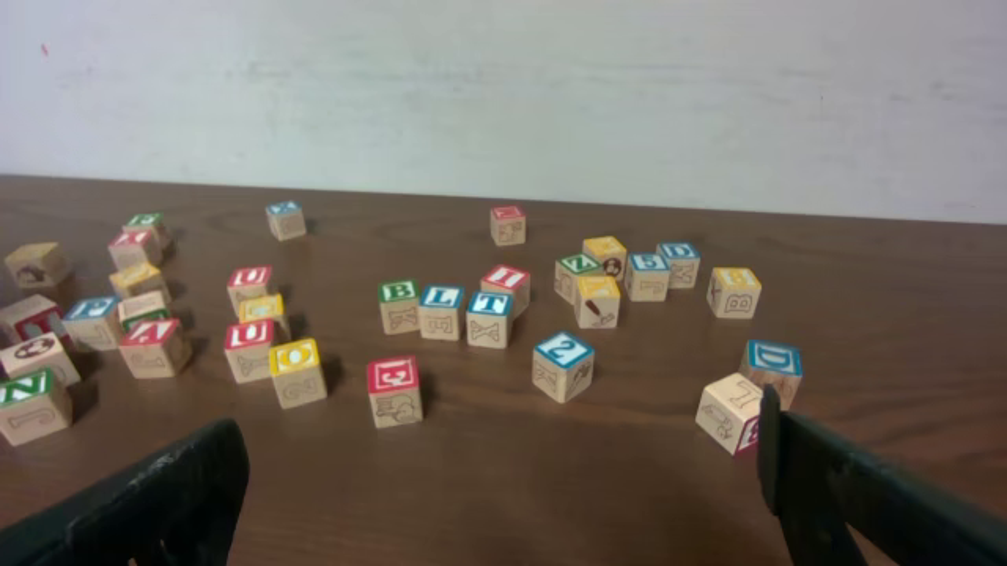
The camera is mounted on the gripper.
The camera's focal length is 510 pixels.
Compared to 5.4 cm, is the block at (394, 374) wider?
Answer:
no
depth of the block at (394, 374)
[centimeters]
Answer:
approximately 31.4 cm
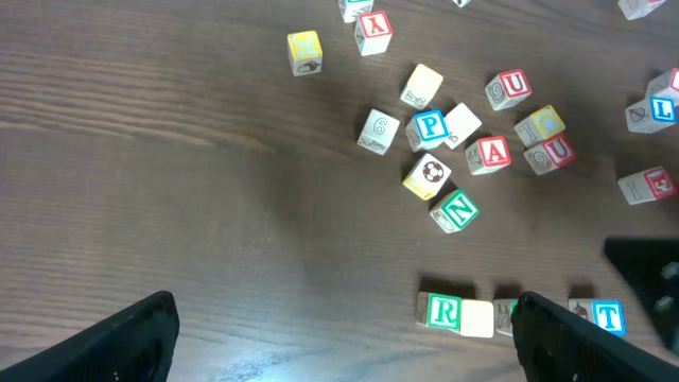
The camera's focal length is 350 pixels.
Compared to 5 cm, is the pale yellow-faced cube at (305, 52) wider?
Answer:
no
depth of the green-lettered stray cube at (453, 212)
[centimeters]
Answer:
approximately 32.1 cm
